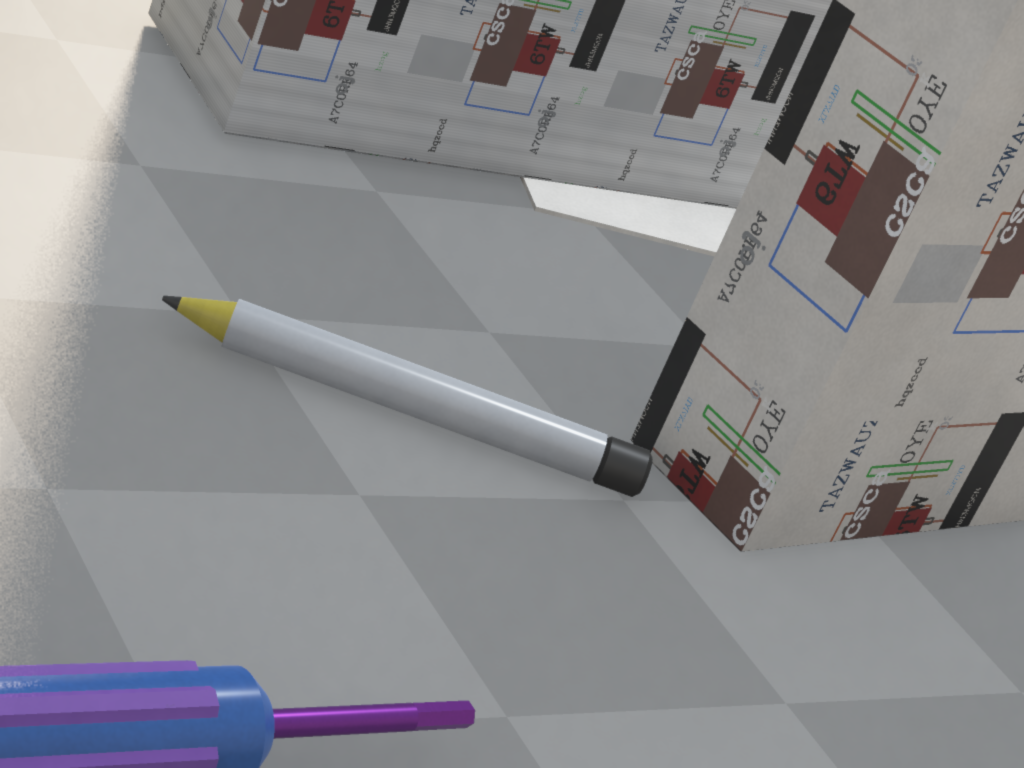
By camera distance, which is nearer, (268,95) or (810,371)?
(810,371)

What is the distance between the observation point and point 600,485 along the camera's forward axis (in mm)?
415

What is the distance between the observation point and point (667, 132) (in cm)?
53.7

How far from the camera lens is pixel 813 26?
1.762 ft

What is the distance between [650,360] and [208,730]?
0.649 ft

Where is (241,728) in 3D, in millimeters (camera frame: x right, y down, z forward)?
(-36, 45, 295)

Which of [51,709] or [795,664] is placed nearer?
[51,709]

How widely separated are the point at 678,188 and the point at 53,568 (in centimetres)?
25.3

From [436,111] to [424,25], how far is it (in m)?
0.023

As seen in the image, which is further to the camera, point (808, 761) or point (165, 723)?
point (808, 761)

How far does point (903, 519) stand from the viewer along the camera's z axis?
440 mm

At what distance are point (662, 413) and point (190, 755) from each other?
0.160 meters

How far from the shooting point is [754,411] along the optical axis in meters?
0.409

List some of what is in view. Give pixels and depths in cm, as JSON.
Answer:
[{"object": "pen", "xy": [420, 392], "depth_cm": 40.7}]

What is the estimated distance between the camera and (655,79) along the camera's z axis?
0.527 m

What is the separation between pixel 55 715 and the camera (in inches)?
11.03

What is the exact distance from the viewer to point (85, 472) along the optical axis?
35.8 centimetres

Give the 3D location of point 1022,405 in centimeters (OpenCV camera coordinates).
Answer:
(10.1, 0.4, 44.0)
